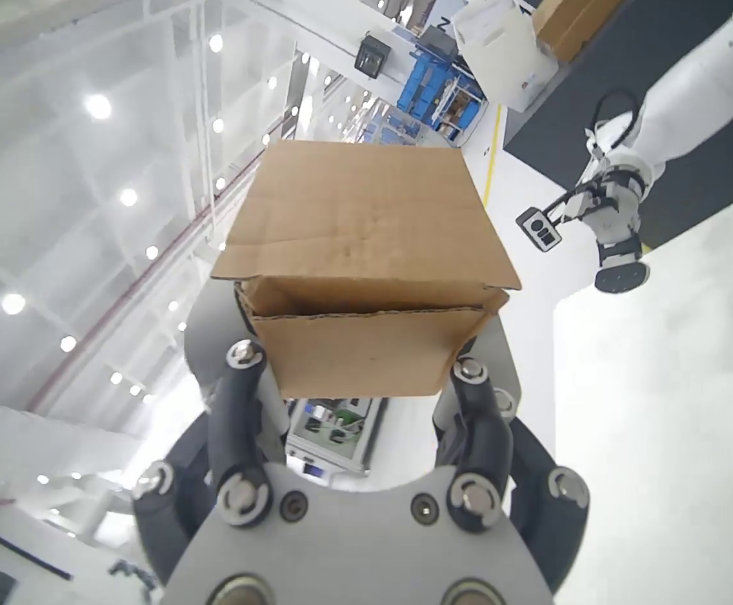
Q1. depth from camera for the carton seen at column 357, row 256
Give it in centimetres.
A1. 8.8 cm

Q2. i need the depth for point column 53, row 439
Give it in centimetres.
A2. 508.6 cm

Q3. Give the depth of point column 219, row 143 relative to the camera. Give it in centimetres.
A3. 684.0 cm

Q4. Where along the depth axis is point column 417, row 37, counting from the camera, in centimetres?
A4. 612.5 cm

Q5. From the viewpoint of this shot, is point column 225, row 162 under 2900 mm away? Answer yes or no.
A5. No

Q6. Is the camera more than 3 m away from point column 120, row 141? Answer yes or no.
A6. Yes

